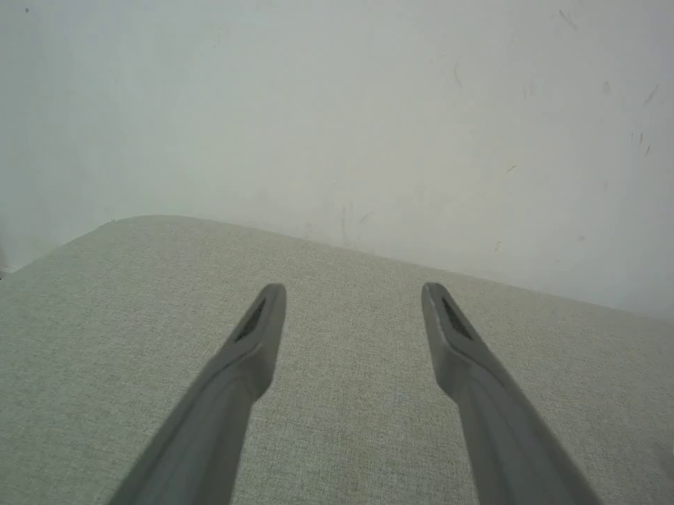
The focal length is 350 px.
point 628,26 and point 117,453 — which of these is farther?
point 628,26

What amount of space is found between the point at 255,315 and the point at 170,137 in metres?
0.57

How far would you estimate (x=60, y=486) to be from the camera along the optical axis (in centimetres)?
18.0

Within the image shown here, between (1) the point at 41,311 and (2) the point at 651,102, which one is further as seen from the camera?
(2) the point at 651,102

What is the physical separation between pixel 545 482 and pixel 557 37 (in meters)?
0.52

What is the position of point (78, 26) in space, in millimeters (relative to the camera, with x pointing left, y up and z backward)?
(374, 327, -498)

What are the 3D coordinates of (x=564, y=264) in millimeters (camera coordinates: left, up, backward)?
(-389, -22, -556)

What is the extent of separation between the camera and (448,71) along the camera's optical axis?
440 millimetres

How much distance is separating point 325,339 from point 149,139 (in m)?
0.49

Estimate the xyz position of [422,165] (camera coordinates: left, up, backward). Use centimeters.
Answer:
(-13.1, 13.4, -51.7)

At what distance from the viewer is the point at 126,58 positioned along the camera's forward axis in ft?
1.68

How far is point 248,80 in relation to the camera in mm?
500

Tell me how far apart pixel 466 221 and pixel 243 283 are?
377 mm

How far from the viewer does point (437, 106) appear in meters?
0.47

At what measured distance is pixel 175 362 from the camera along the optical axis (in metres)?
0.24

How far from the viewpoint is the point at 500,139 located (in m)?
0.47

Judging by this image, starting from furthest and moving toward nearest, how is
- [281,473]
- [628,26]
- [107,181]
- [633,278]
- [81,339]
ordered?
1. [107,181]
2. [633,278]
3. [628,26]
4. [81,339]
5. [281,473]

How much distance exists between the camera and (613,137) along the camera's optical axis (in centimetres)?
43.8

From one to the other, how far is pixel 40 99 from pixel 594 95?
0.83 metres

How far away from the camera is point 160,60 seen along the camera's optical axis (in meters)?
0.51

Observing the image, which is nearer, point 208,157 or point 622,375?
point 622,375

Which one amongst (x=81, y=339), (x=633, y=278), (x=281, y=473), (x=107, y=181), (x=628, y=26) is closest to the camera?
(x=281, y=473)

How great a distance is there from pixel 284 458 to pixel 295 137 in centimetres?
44.8
